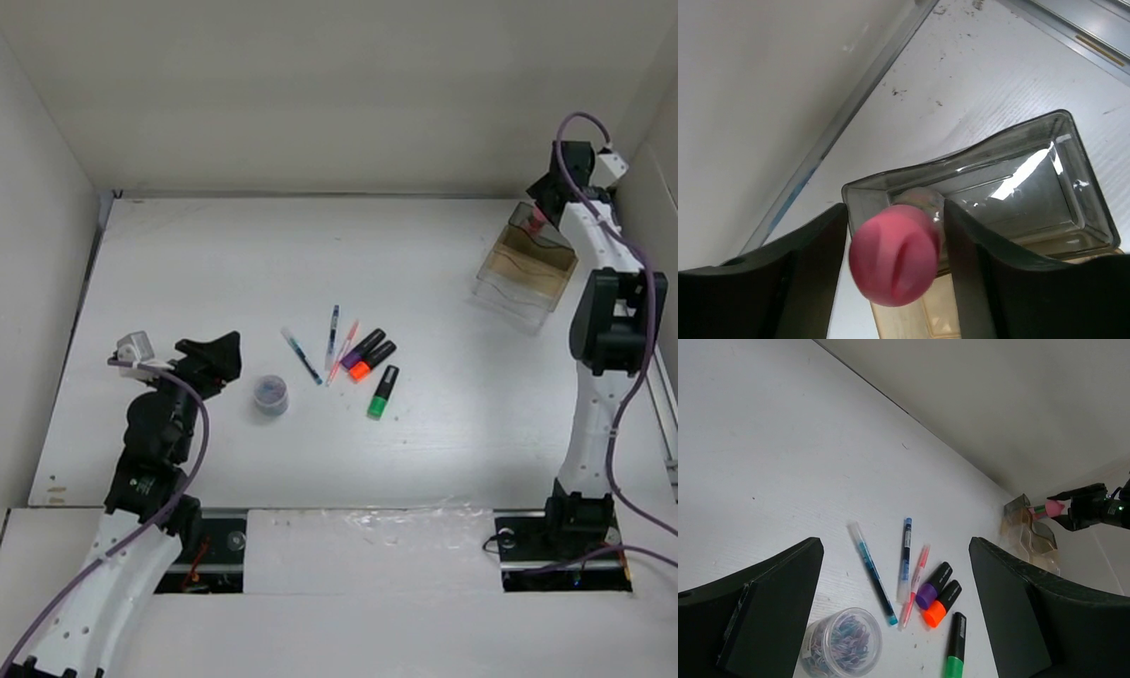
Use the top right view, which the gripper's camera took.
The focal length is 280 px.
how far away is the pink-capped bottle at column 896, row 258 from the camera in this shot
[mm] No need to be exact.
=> 111 mm
